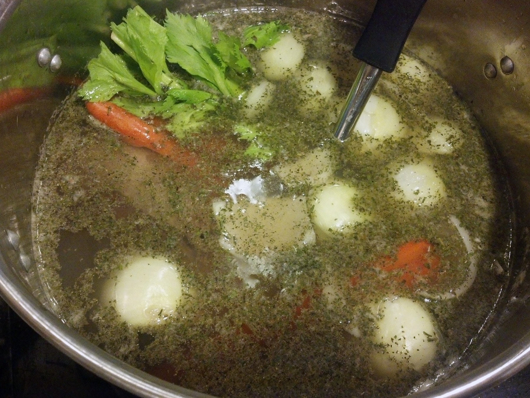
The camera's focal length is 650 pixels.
Find the true width of the white onion @ (145, 291).
5.0 cm
Set the gripper width for the metal shaft of utensil: how wide is it?
1.4 cm
What's the grasp width for the celery leaf @ (203, 52)?
3.6 cm
